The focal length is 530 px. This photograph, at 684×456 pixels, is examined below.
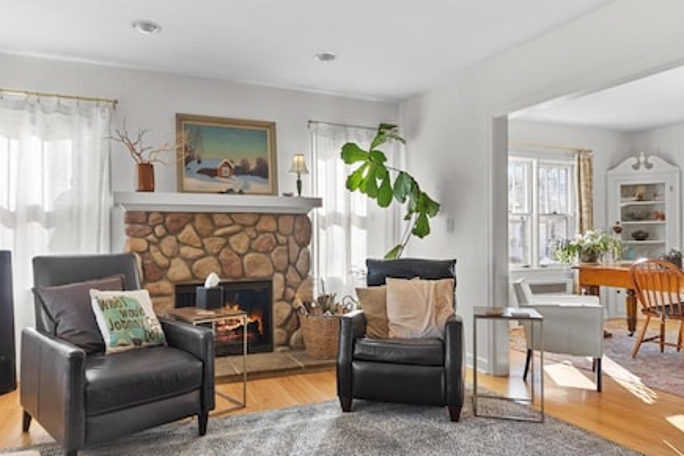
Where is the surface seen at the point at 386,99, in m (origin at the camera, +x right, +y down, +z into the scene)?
(0.45, -1.33, 5.51)

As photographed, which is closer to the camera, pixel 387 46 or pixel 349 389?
pixel 349 389

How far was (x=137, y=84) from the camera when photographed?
4.38m

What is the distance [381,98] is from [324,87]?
707mm

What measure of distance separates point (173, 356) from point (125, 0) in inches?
83.4

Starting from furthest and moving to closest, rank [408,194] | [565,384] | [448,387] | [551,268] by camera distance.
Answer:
1. [551,268]
2. [408,194]
3. [565,384]
4. [448,387]

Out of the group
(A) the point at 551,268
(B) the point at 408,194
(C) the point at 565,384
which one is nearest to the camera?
(C) the point at 565,384

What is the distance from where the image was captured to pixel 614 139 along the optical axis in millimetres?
7297

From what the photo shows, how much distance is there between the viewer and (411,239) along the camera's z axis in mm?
5441

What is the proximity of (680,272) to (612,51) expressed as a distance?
85.1 inches

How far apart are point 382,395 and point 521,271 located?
3866 mm

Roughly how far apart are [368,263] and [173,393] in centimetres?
177

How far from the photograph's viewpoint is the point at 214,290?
11.3ft

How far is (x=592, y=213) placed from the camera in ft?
23.1

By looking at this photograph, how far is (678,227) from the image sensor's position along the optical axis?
22.6 feet

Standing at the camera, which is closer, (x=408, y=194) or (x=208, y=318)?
(x=208, y=318)

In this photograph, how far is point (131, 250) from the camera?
13.6ft

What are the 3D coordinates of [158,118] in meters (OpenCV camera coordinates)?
(-1.58, -0.94, 4.46)

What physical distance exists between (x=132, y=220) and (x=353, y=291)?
2.22 metres

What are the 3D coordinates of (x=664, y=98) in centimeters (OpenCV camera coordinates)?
(332, -134, 563)

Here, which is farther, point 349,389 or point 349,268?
point 349,268

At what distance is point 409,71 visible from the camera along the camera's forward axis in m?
4.59

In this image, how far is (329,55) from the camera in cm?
417
